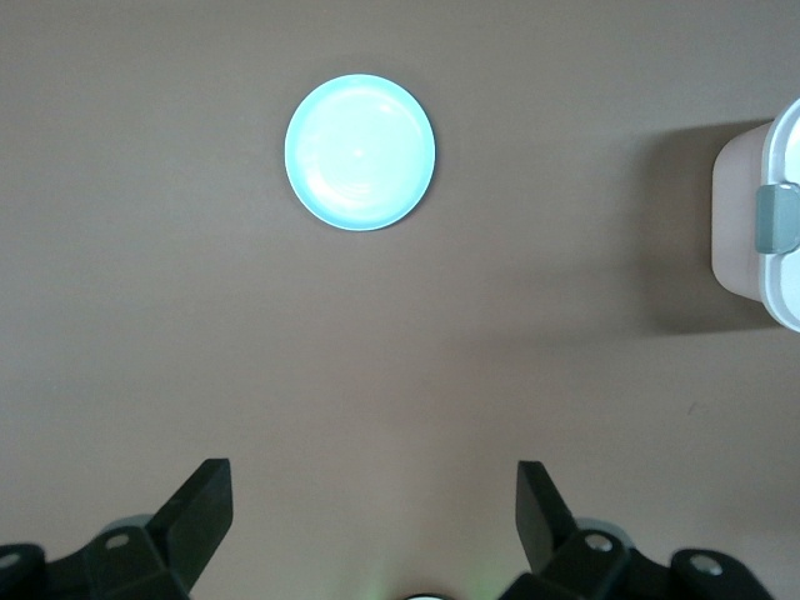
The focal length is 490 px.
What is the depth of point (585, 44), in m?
0.576
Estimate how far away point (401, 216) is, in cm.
61.7
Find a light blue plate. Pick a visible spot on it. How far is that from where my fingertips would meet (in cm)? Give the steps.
Where the fingertips would meet: pixel (373, 488), depth ≈ 16.4 cm
Light blue plate: pixel (359, 136), depth ≈ 59.8 cm
Forward = object depth - fingertip depth = 59.8 - 16.4 = 43.4 cm
Right of the fingertips ≈ -4.5 cm
Down from the fingertips ≈ -27.0 cm
Distance = √(forward² + right² + down²) = √(43.4² + (-4.5)² + (-27.0)²) = 51.3 cm
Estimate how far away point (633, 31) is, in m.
0.571
